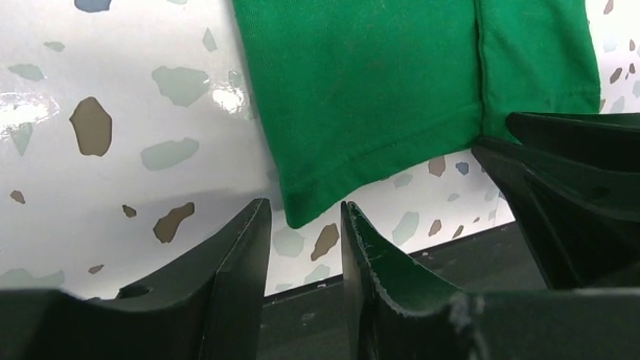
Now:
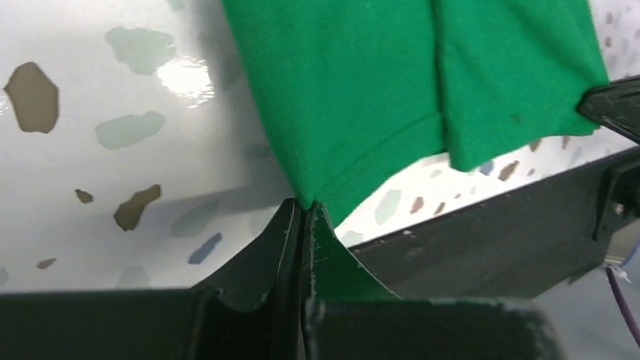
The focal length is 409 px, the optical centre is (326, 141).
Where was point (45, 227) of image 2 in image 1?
[96, 237]
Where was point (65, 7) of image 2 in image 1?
[120, 51]
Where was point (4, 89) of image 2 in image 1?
[69, 119]
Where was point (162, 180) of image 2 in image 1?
[196, 198]
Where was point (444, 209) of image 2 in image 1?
[463, 233]
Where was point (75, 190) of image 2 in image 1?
[122, 206]
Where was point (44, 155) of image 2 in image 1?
[98, 175]
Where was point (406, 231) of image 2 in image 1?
[424, 253]
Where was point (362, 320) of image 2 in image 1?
on the gripper
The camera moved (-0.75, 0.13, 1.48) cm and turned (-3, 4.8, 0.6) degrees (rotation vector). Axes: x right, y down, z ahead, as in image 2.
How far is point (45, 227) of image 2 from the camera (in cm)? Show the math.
Same point in image 1: (96, 237)
Lens distortion: small
With the camera's turn undone = (96, 237) rotated by (3, -4.8, -0.6) degrees = (53, 222)
Shift in x = 53 - 45 = 8 px, too small to triangulate
Depth by eye ≈ 12.8 cm
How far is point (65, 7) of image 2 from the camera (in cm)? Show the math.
Same point in image 1: (120, 51)
Lens distortion: small
With the camera's turn undone = (120, 51) rotated by (3, -4.8, -0.6) degrees = (71, 26)
Shift in y = 26 - 7 = 19 px
Pixels from centre = 26 - 141 = -115 px
Depth = (focal length · move down - pixels from centre · move ahead) / shift = (409 · 0.13 - (-115) · 1.48) / 19 = (53.17 - (-170.2)) / 19 = 223.37 / 19 = 11.8 cm
